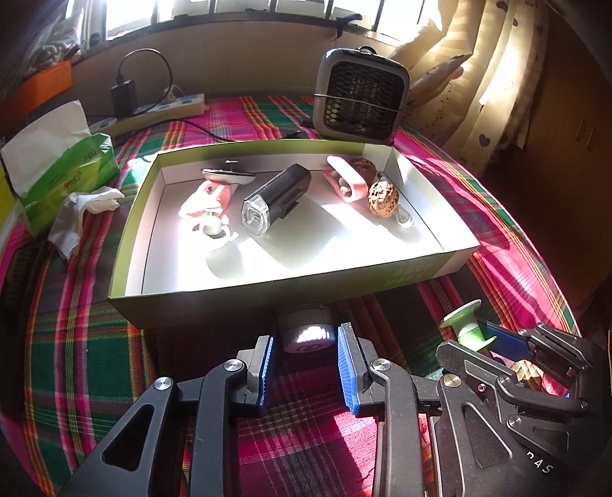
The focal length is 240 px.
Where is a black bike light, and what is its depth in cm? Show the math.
Location: (277, 197)
Endpoints: (265, 183), (288, 213)
Apparent size = √((288 − 265)² + (213 − 183)²) = 38 px
True size ≈ 2.7 cm
Depth = focal length × true size / apparent size = 240 × 2.7 / 38 = 17.1 cm
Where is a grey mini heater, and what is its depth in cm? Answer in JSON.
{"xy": [362, 88], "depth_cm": 22.8}
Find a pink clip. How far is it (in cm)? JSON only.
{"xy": [358, 187], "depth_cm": 19.0}
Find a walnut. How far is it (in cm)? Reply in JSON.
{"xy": [383, 197], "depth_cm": 17.8}
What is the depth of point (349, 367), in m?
0.079
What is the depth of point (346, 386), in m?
0.077
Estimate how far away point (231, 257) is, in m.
0.150
